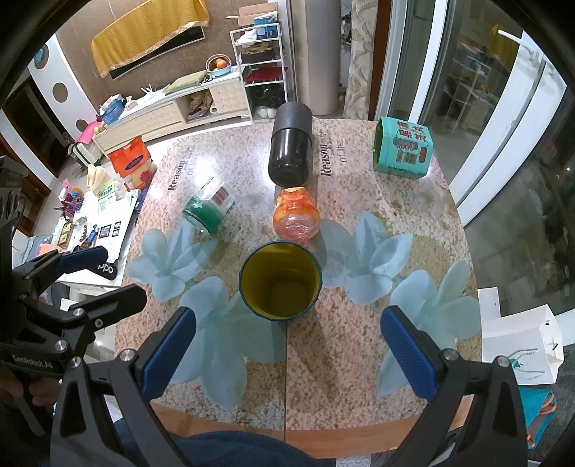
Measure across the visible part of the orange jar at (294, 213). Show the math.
Physical span: about 6.3 cm
Endpoints: (274, 209), (320, 219)
Apparent span = sqrt((320 - 274)^2 + (219 - 209)^2) = 47 px
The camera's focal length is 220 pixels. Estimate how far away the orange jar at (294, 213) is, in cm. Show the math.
Depth = focal length * physical span / apparent span = 220 * 6.3 / 47 = 29.5 cm
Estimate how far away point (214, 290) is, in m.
0.317
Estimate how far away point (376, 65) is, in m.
1.048
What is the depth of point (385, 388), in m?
0.236
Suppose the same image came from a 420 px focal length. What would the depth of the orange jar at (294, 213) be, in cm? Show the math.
Depth = focal length * physical span / apparent span = 420 * 6.3 / 47 = 56.3 cm
